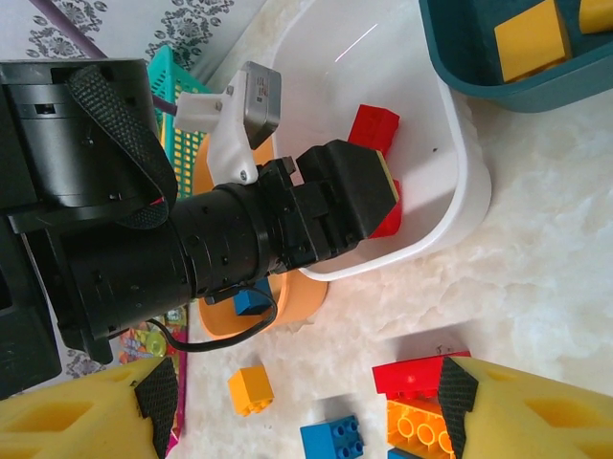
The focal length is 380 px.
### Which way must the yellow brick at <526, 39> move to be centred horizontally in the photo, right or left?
left

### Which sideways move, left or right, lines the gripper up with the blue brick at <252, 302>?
left

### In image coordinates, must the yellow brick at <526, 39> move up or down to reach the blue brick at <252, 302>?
down

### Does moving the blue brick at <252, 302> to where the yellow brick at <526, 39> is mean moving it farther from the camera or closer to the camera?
closer

